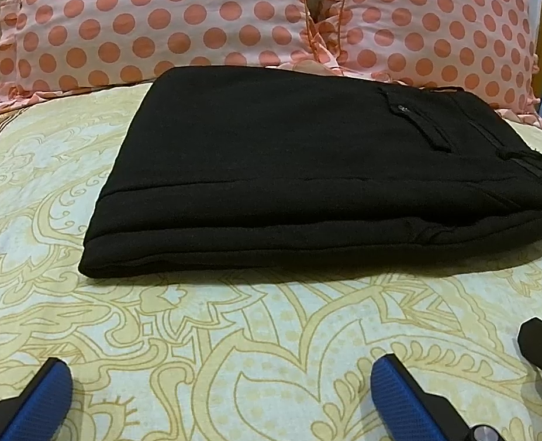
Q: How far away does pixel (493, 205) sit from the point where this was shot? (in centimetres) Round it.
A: 17 centimetres
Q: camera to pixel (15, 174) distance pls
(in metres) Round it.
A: 0.21 metres
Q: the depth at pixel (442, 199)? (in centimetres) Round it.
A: 16 centimetres
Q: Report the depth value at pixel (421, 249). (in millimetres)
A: 157 millimetres
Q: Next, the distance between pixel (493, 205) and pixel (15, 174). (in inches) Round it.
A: 12 inches
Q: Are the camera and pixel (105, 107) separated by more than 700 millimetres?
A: no
